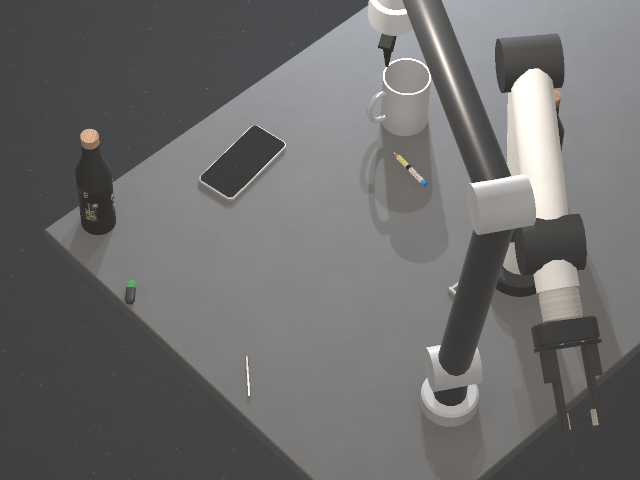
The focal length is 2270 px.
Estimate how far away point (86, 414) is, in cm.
473.9
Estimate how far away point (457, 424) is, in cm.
363.8
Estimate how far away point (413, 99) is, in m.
3.925
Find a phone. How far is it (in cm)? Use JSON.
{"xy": [242, 163], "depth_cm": 395.1}
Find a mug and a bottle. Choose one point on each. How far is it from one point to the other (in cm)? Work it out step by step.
Mug: pixel (403, 97), depth ≈ 391.9 cm
Bottle: pixel (94, 187), depth ≈ 375.8 cm
Offset in the image plane ≈ 54.2 cm
Depth offset = 391.9 - 375.8 = 16.1 cm
Distance = √(offset in the image plane² + depth offset²) = √(54.2² + 16.1²) = 56.5 cm
